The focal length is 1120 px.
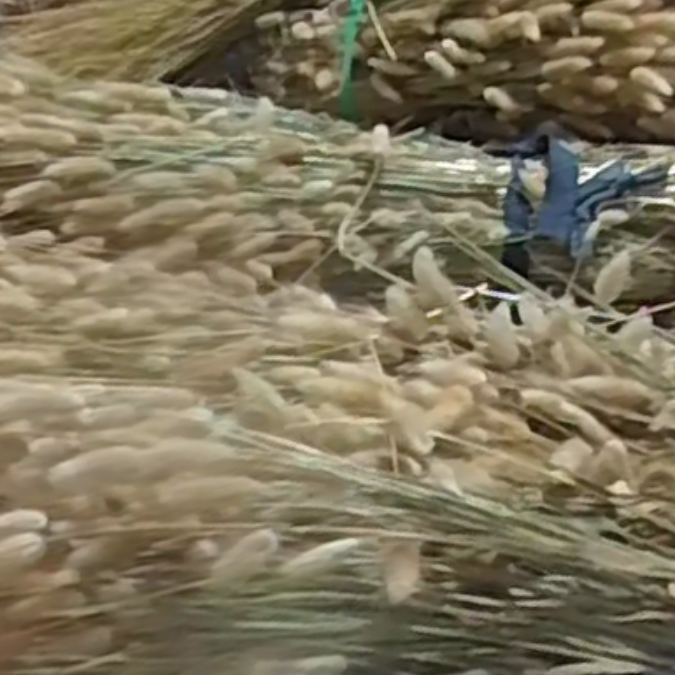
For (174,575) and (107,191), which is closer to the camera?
(174,575)

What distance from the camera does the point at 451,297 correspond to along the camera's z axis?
2.332ft

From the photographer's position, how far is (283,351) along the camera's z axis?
0.702 m

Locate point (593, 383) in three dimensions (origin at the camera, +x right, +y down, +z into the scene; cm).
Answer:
(15.3, 2.7, 66.5)

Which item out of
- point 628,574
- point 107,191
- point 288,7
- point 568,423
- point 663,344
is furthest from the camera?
point 288,7

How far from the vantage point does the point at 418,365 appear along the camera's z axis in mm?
705

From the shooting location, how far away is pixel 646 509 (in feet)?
2.057

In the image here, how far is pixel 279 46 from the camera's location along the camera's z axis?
111.1 centimetres

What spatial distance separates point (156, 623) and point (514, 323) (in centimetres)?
28.1

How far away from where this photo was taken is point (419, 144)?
965mm

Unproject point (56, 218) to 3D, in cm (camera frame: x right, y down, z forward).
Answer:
(-20.5, -8.8, 83.4)

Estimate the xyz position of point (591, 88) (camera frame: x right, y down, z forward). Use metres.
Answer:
(0.221, -0.216, 0.948)

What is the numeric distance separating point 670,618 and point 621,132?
1.858ft

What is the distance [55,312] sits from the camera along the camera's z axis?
2.372ft

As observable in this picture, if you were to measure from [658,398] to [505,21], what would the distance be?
43.7 cm

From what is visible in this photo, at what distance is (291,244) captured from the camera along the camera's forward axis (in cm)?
83.8

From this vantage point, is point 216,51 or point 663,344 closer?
point 663,344

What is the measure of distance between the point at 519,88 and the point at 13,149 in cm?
44.2

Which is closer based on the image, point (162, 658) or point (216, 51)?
point (162, 658)

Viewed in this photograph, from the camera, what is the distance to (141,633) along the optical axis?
22.35 inches

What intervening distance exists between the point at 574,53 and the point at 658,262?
204 millimetres

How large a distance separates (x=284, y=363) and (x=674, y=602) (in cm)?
26.7

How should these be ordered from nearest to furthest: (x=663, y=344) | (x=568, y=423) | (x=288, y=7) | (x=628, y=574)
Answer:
(x=628, y=574)
(x=568, y=423)
(x=663, y=344)
(x=288, y=7)
